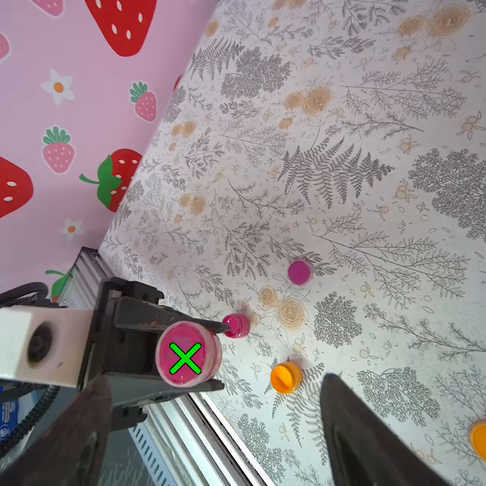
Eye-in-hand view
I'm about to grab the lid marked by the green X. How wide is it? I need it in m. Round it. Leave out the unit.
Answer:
0.03
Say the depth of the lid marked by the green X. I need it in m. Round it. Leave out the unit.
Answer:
0.15
